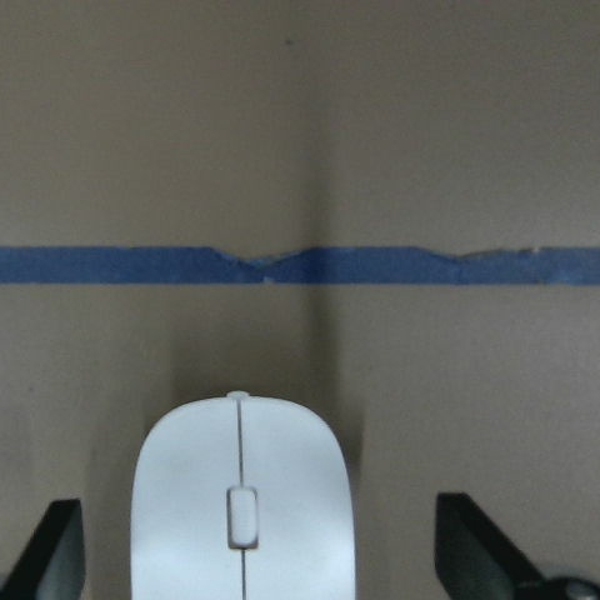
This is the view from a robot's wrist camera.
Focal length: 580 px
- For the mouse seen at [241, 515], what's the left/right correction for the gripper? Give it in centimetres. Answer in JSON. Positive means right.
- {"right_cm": -0.5}
